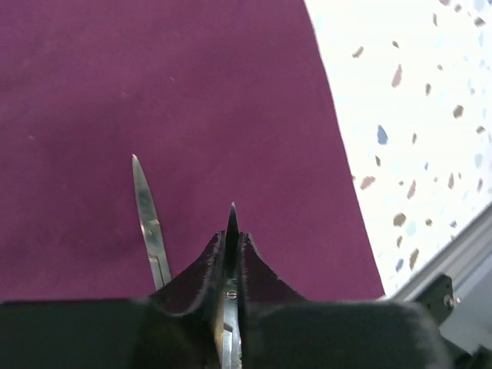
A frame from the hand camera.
Prompt: how far left-right is the purple cloth at (209, 88) relative to the hand
(Unit: inches)
Response: From here, 0.7in left.

Prompt: Measure the sideways offset of the slim pointed metal instrument at (147, 214) from the jaws. (Unit: inches)
Response: Something like 2.1in left.

Prompt: How much more must the gripper move forward for its fingers to be level with the purple cloth at (209, 88), in inches?
Response: Estimated 3.4in.

